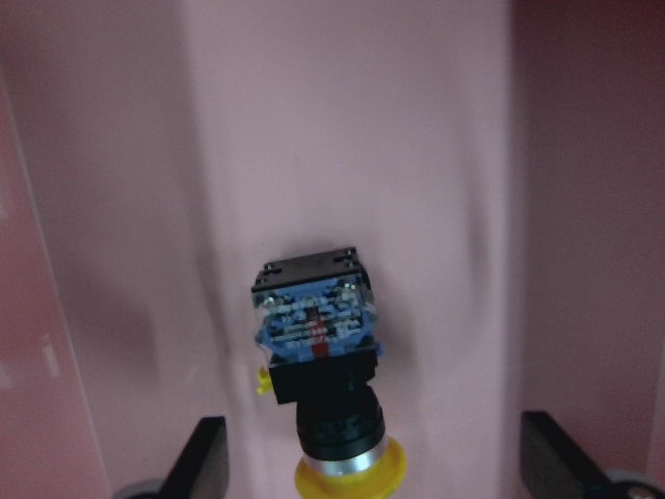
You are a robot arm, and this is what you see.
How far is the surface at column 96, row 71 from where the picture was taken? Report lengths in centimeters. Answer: roughly 14.7 centimeters
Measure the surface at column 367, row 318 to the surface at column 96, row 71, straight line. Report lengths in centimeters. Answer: roughly 11.1 centimeters
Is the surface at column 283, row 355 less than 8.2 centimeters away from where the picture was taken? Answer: no
